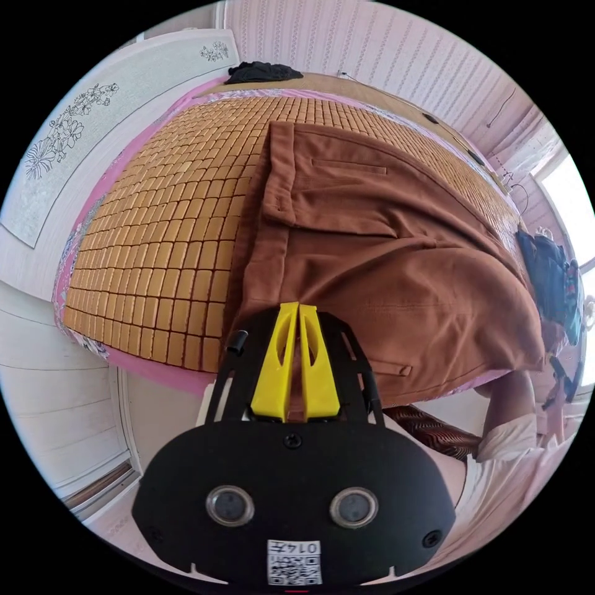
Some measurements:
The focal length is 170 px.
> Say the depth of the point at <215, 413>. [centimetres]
Estimated at 5.7cm.
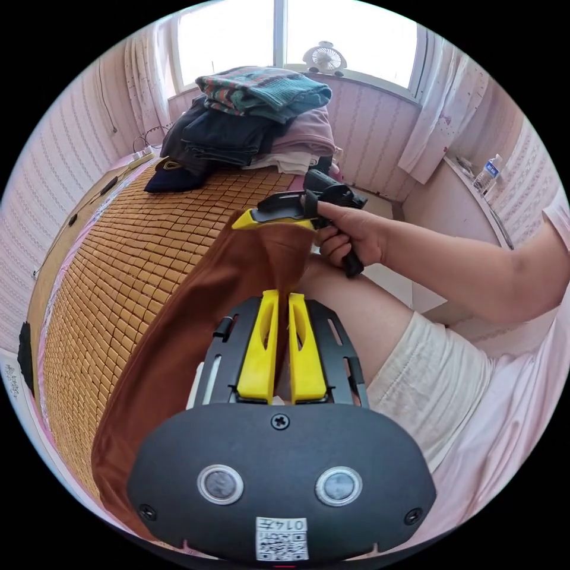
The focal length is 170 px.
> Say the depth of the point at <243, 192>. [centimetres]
Estimated at 37.8cm.
